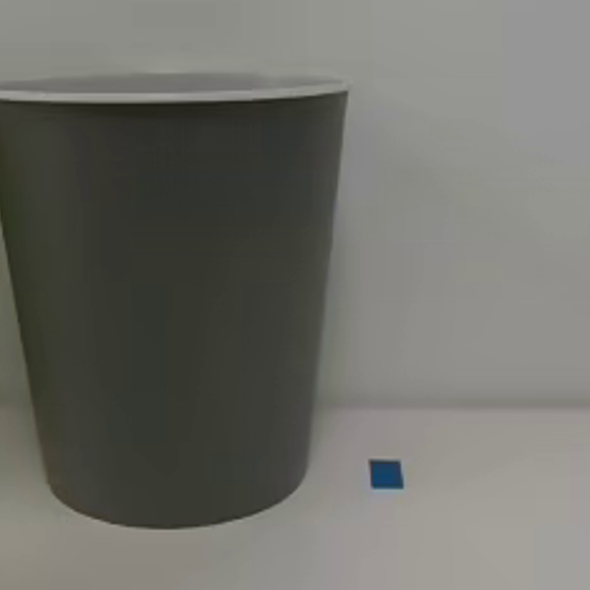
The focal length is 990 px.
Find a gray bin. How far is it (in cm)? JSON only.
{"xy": [170, 286], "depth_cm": 48.4}
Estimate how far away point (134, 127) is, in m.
0.451
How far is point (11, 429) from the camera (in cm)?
66.4
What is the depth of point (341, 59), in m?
0.631
